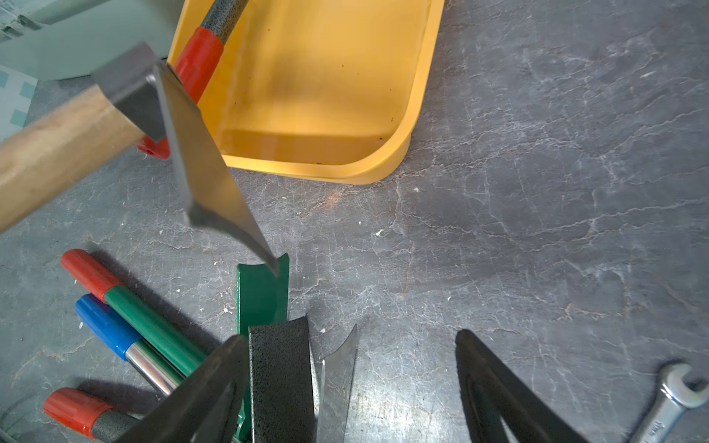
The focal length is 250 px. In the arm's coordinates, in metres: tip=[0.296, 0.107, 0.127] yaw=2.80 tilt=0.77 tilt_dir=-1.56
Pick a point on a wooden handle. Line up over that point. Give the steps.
Wooden handle: at (82, 134)
Where the gripper would land: (395, 316)
Error right in the picture ≈ -0.123 m
Error up in the picture ≈ 0.088 m
Picture right, in the arm's axes = (cos(yaw), sin(yaw)) = (cos(2.80), sin(2.80)) = (-0.942, 0.335)
Picture up, in the arm's axes = (-sin(yaw), cos(yaw)) = (-0.335, -0.942)
Move = error right × picture right + error up × picture up = -0.123 × (-0.942, 0.335) + 0.088 × (-0.335, -0.942) = (0.086, -0.124) m
Goal = tip + move = (0.296, 0.107) + (0.086, -0.124) = (0.382, -0.017) m
Distance to move = √(0.086² + (-0.124)²) = 0.151 m
Lined up to begin with (within 0.02 m)? 0.151 ≥ 0.02, so no
